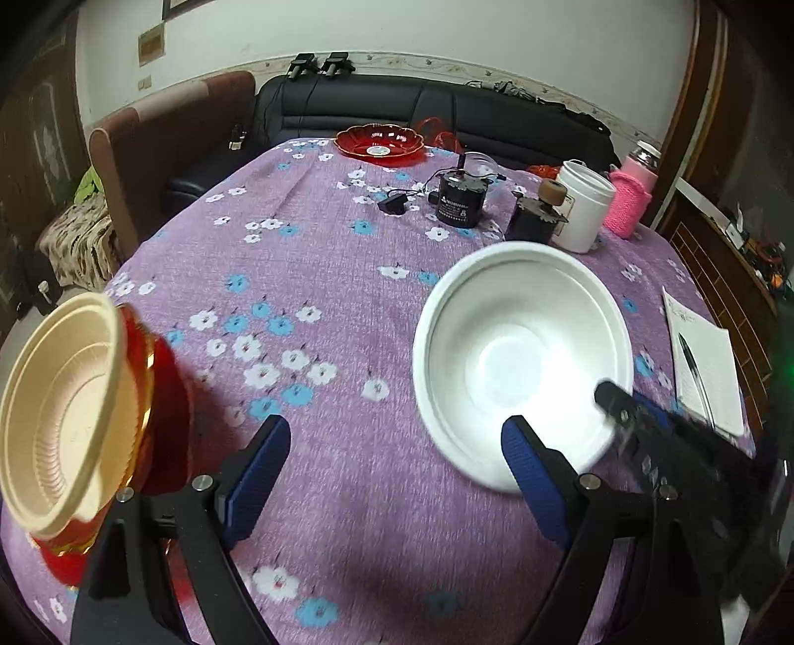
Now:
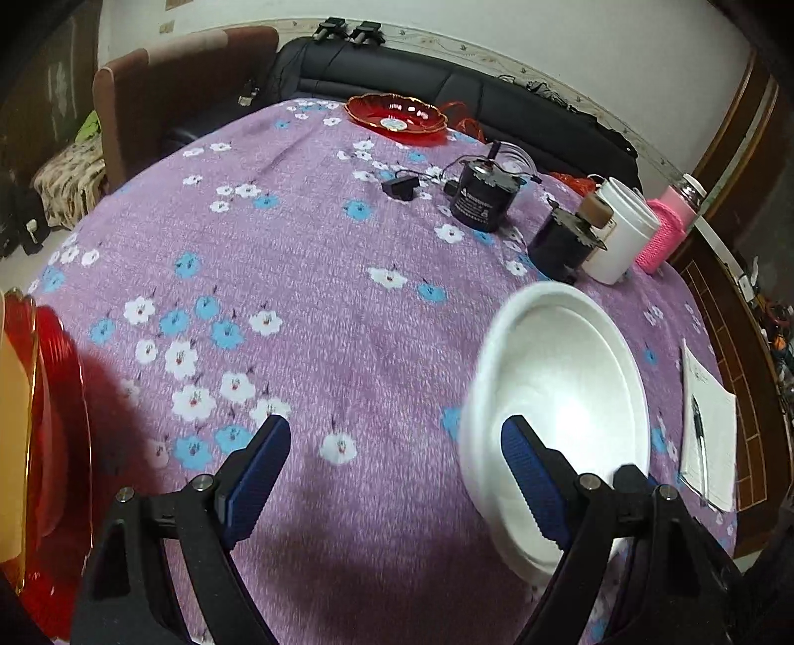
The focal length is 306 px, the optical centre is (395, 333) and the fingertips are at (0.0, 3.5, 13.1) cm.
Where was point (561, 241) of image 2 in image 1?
[527, 223]
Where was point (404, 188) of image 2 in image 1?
[396, 204]
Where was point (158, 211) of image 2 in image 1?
[200, 247]
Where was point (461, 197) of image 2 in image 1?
[442, 204]
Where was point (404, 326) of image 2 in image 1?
[411, 303]
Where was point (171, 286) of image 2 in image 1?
[228, 299]
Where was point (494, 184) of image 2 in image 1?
[466, 188]
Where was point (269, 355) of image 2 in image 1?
[315, 335]
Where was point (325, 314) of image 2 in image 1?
[352, 302]
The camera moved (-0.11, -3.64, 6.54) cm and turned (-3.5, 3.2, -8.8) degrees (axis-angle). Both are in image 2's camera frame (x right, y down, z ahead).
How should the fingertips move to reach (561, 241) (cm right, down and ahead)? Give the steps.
Match in image 1: (527, 223)
Lens distortion: large, but it mostly cancels out here
Without the rotation = (527, 223) rotated by (3.5, -3.2, 8.8) degrees = (526, 225)
Parallax in x = 526 - 561 = -35 px
Pixels from centre = 526 - 395 = 131 px
Depth = (focal length * move right - pixels from centre * move ahead) / parallax = (306 * (-0.11) - 131 * 6.54) / (-35) = (-33.66 - 856.74) / (-35) = -890.4 / (-35) = 25.4 cm
Right of the camera ~ 15.9 cm
Down from the camera ~ -9.0 cm
From the fingertips = (right, down, depth) - fingertips = (15.9, -9.0, 25.4) - (0.0, 3.5, 13.1) = (15.9, -12.5, 12.3) cm
Between the fingers? no
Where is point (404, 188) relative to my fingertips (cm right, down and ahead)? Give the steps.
Match in image 1: (396, 204)
Lens distortion: small
Without the rotation = (396, 204) rotated by (3.5, -3.2, 8.8) degrees = (400, 182)
Parallax in y = 182 - 188 = -6 px, too small to triangulate
Estimated depth ~ 27.6 cm
Right of the camera ~ 0.9 cm
Down from the camera ~ -14.3 cm
From the fingertips = (right, down, depth) - fingertips = (0.9, -14.3, 27.6) - (0.0, 3.5, 13.1) = (0.9, -17.8, 14.5) cm
Between the fingers? no
